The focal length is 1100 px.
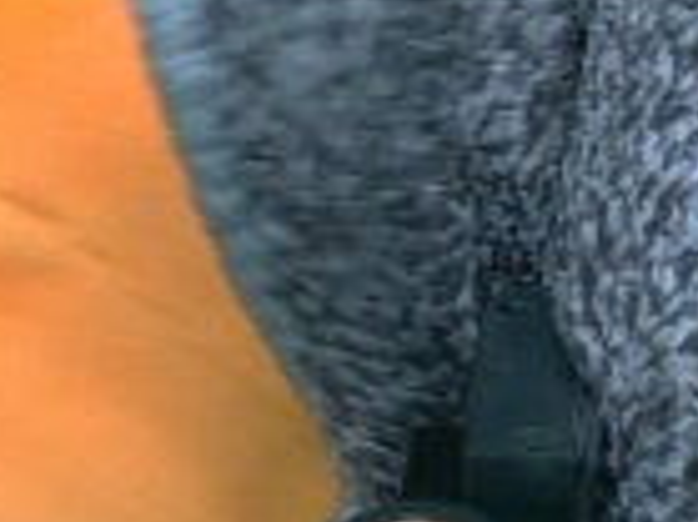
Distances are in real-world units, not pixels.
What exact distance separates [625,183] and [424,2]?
0.075ft

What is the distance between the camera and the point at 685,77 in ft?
0.282

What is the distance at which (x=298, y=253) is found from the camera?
0.097 meters

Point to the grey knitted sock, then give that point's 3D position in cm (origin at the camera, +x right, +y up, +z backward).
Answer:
[665,17], at (2.6, 2.0, -8.8)

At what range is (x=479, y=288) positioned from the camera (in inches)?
3.87

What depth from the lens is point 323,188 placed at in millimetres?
95

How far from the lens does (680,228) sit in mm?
84

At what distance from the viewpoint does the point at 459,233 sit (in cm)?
9.6

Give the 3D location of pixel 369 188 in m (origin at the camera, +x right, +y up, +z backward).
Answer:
(0.002, 0.006, -0.095)

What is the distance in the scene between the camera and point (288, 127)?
0.094m

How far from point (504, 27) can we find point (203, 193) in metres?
0.029

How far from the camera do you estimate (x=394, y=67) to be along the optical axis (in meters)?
0.093

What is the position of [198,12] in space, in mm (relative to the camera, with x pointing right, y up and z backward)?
(-12, 20, -92)

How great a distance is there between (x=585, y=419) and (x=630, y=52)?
0.031m

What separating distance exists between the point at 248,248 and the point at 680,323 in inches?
1.47
